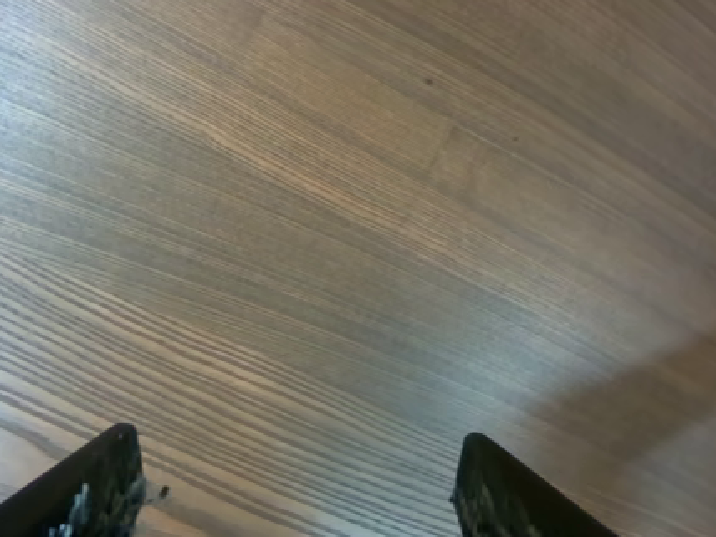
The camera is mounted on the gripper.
Input: Find the depth of point (241, 404).
Output: 15.7 inches
Input: Which is more close to camera, point (434, 117) or point (480, 445)?
Output: point (480, 445)
Input: What distance separates point (72, 173) from the camera?
Output: 13.4 inches
Input: Which one is more distant from the lens: point (106, 424) or point (291, 521)?
Output: point (291, 521)
Input: How much distance separates the camera from point (410, 524)?
Output: 18.1 inches
Input: Using depth, how far is point (480, 445) from point (106, 424)?
Output: 13.9 inches
